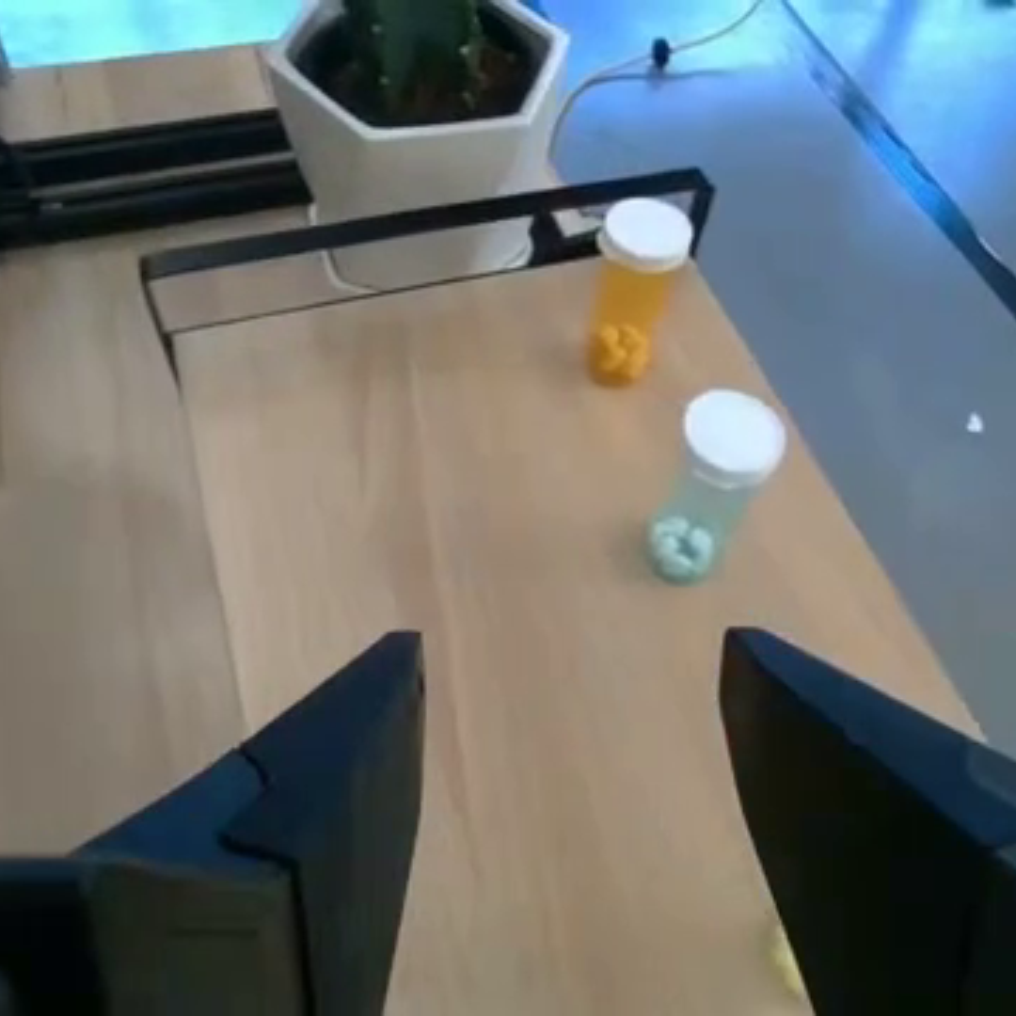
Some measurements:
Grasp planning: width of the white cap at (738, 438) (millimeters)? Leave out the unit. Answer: 25
